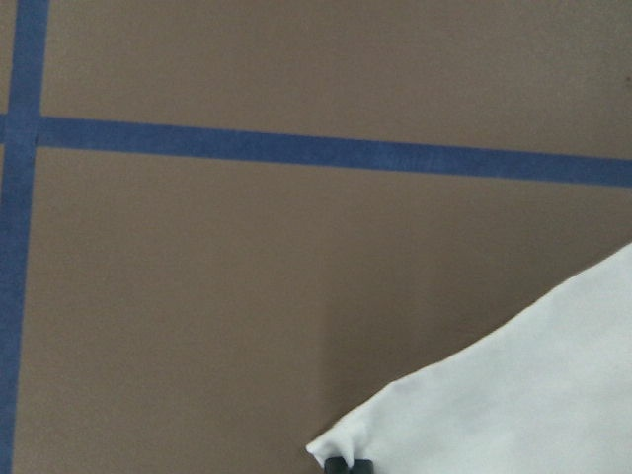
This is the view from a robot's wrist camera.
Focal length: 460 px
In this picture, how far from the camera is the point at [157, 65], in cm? That's 15.2 centimetres.
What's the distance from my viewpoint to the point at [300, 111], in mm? It's about 155 millimetres away.
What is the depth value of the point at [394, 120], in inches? 6.2 inches or so.
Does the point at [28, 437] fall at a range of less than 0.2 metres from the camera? Yes
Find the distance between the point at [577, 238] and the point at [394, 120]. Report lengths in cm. I'd say 7.6 centimetres.
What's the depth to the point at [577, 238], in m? Depth: 0.160 metres.
